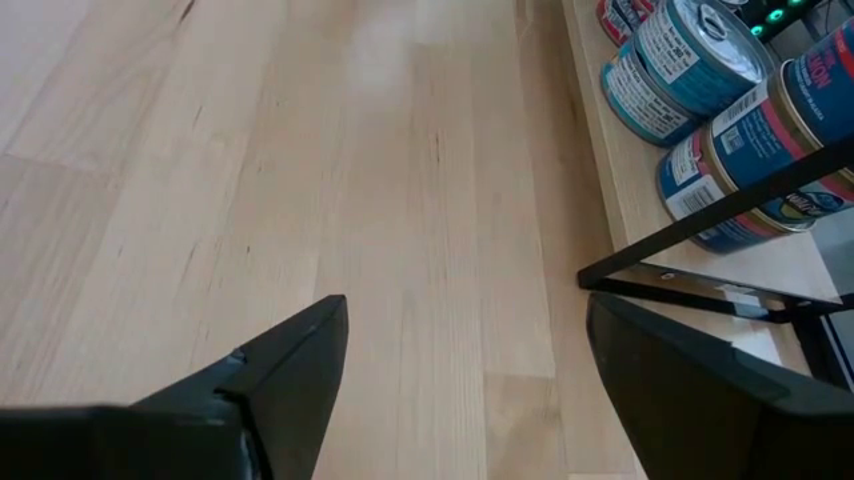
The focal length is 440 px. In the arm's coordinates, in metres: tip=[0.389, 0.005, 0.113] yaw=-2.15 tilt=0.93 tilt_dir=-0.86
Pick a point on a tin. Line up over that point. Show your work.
Tin: pixel (650, 114)
Where the gripper would land: (361, 394)
Offset right in the image ~ 0.162 m
Offset up in the image ~ 0.174 m
Image right, in the arm's axes = (cos(yaw), sin(yaw)) = (cos(-2.15), sin(-2.15)) = (-0.547, -0.837)
Image up, in the arm's axes = (-sin(yaw), cos(yaw)) = (0.837, -0.547)
Move = offset right * image right + offset up * image up = 0.162 * (-0.547, -0.837) + 0.174 * (0.837, -0.547) = (0.057, -0.231) m
Goal = tip + move = (0.389, 0.005) + (0.057, -0.231) = (0.446, -0.226) m
Distance to move = sqrt(0.057**2 + (-0.231)**2) = 0.238 m
Already lined up (within 0.02 m)? 0.238 >= 0.02, so no
